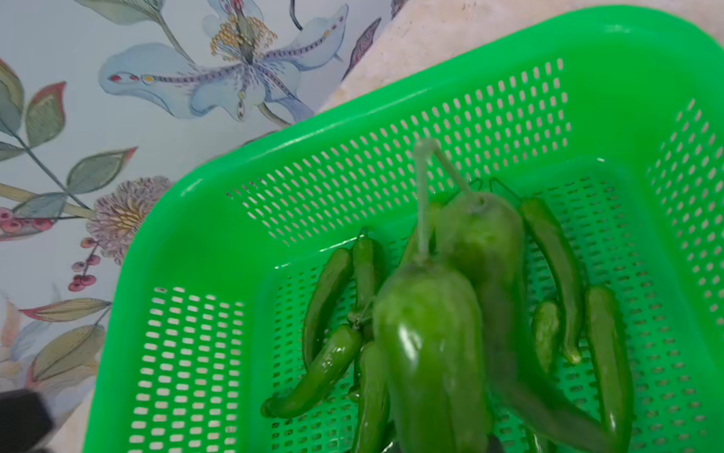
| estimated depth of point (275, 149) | 29.2 cm |
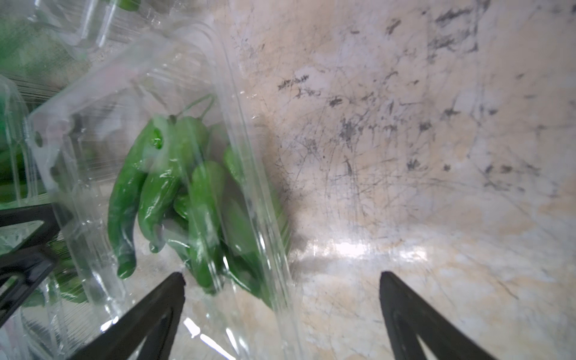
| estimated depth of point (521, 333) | 11.1 cm |
